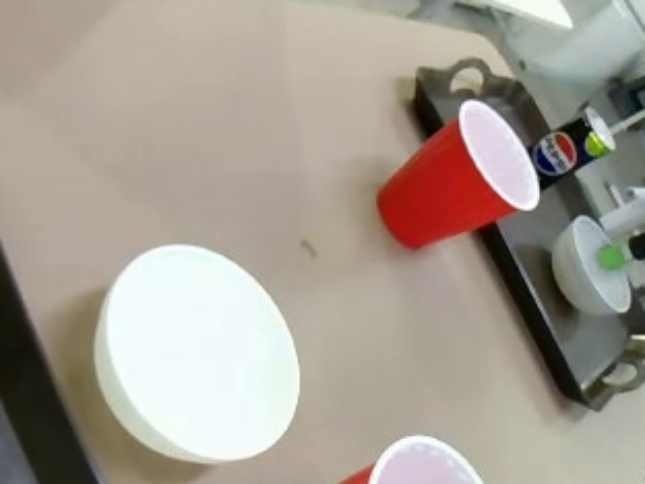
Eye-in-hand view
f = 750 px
Does sliding the red plastic cup at x=468, y=176 across to the white bowl at x=197, y=363 bring it closer to the camera or take it farther from the camera?

Closer.

Assess: is the red plastic cup at x=468, y=176 narrow enough for a finger spread of 20 cm?

Yes.

For moving the red plastic cup at x=468, y=176 to the white bowl at x=197, y=363, state the direction in the image: up or down.

Down.

With the red plastic cup at x=468, y=176 as the reference, is the white bowl at x=197, y=363 to its left or right in the image?

Left.

